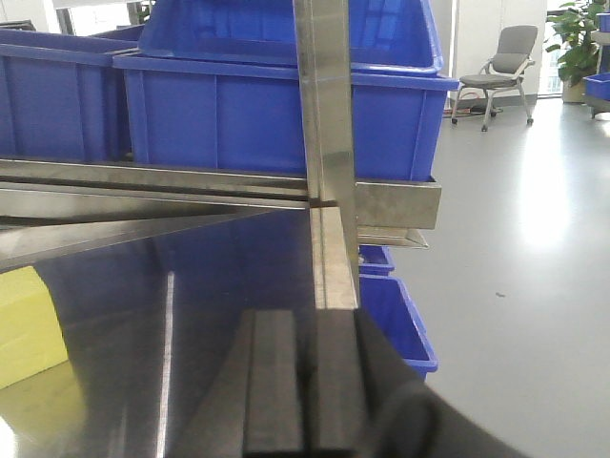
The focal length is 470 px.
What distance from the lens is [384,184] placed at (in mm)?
656

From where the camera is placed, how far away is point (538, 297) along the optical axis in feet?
5.298

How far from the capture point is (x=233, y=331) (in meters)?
0.397

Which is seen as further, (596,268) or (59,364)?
(596,268)

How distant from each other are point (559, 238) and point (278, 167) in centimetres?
172.3

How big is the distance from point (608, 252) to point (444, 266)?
635 mm

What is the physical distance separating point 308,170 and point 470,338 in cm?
106.4

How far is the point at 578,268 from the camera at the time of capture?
1758 mm

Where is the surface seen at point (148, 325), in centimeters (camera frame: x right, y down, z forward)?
(-13.3, 9.6, 40.3)

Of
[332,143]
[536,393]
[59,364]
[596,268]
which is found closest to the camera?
[59,364]

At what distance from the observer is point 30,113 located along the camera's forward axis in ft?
2.220

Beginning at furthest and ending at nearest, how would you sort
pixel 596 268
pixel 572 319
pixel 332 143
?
pixel 596 268 → pixel 572 319 → pixel 332 143

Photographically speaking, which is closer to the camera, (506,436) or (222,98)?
(222,98)

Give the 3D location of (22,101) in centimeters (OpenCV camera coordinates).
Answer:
(-39.8, -15.8, 67.1)

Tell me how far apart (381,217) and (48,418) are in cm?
47.7

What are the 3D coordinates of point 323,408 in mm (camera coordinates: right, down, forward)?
(3, 34, 83)

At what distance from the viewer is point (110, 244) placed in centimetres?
57.0

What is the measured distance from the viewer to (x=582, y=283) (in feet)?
5.455

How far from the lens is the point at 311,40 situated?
0.552 m

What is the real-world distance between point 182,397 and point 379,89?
0.463 m

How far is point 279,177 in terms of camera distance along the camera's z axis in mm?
658

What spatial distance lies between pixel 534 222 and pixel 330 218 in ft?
6.118

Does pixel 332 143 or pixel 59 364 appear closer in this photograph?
pixel 59 364
